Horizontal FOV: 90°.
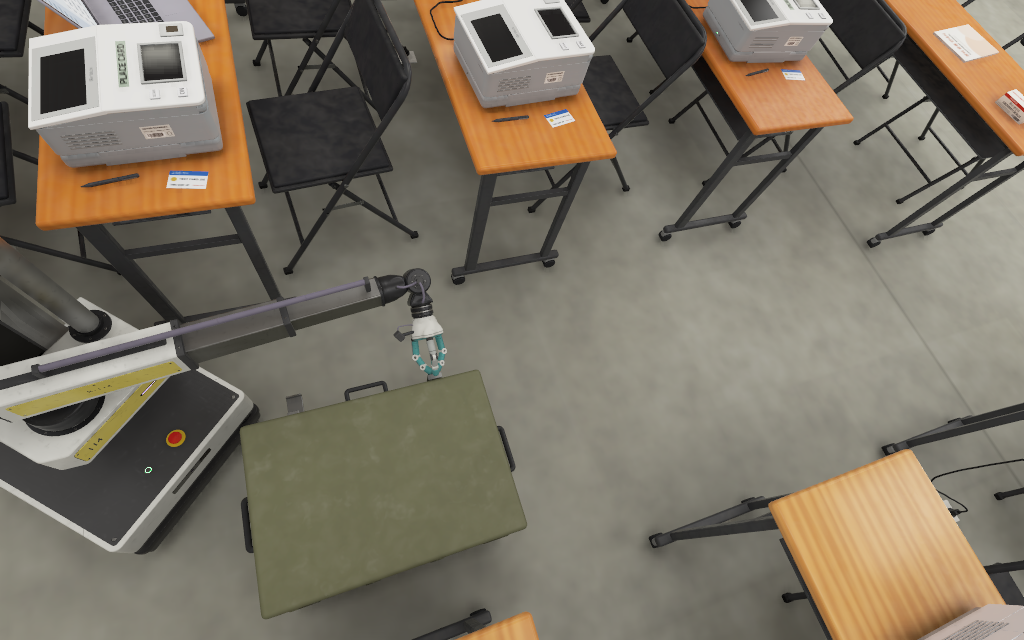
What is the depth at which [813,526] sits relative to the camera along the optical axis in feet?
3.769

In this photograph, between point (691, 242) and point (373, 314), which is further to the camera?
point (691, 242)

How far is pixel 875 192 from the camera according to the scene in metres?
2.813

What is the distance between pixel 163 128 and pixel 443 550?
1.176 m

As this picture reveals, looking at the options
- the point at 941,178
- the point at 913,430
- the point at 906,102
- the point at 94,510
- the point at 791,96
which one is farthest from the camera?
the point at 906,102

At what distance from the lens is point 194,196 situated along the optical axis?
1226mm

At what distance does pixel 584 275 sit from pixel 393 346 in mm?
868

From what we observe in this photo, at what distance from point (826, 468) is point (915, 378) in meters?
0.715

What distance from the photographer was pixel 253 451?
1226 millimetres

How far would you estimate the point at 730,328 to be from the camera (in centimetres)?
223.2

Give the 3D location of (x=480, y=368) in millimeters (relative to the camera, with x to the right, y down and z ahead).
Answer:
(-120, 184, 1938)

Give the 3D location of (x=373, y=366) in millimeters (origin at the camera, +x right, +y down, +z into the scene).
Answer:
(-507, 170, 1865)

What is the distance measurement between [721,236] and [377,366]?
5.629 ft

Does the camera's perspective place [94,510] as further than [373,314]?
No

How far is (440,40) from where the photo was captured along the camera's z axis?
1.629 meters

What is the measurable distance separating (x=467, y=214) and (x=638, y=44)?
1.680 metres

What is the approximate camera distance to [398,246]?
2.106 metres

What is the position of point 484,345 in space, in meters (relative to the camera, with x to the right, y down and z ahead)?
(-0.107, 0.099, 1.982)

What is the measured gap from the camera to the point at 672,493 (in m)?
1.862

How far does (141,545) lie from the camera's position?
4.503ft

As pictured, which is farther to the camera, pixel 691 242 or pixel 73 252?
pixel 691 242

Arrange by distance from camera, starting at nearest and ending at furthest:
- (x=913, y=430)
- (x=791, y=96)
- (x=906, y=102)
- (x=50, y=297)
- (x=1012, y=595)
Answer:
1. (x=50, y=297)
2. (x=1012, y=595)
3. (x=791, y=96)
4. (x=913, y=430)
5. (x=906, y=102)

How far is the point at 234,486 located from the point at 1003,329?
3482 mm
